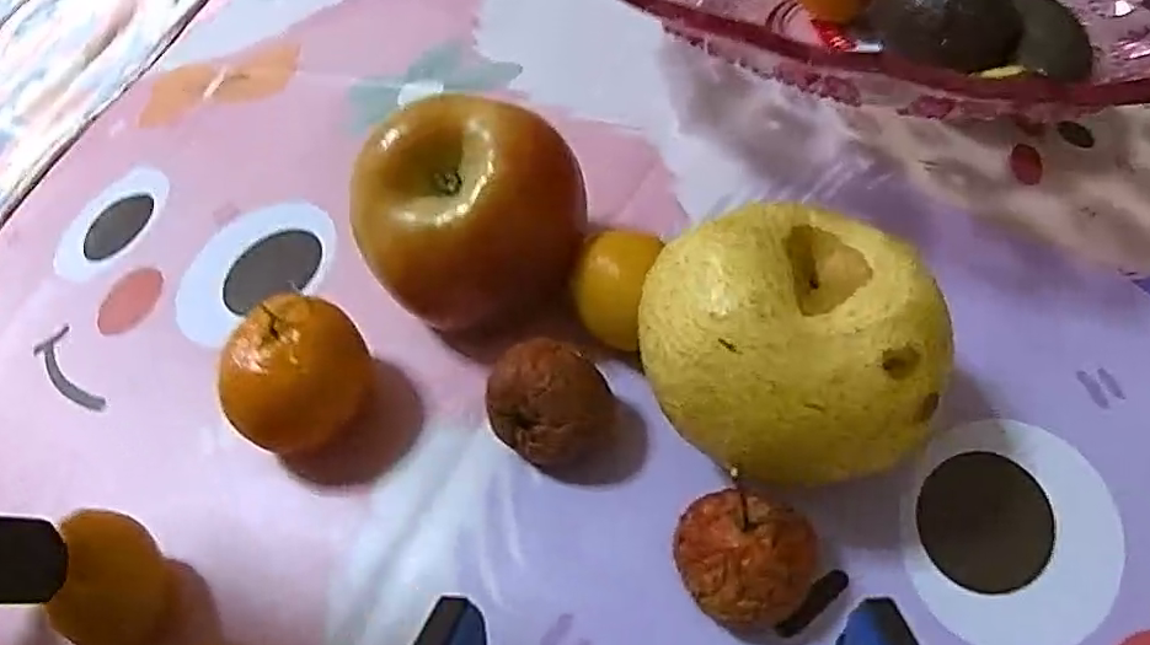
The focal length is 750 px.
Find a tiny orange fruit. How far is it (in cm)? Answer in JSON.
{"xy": [295, 371], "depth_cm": 17.5}
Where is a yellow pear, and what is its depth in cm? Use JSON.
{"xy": [795, 332], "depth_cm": 14.7}
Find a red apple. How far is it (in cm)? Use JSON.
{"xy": [466, 199], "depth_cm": 18.0}
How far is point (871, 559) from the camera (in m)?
0.178
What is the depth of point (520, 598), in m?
0.177
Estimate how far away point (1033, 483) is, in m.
0.186
